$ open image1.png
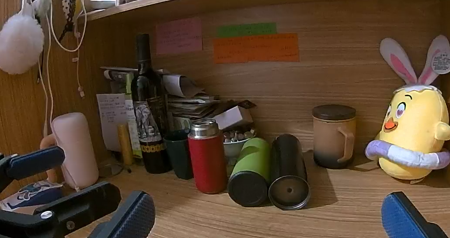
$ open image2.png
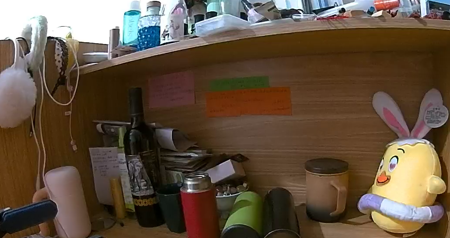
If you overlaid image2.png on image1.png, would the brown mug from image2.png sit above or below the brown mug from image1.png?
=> Below.
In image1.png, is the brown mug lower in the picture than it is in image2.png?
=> No.
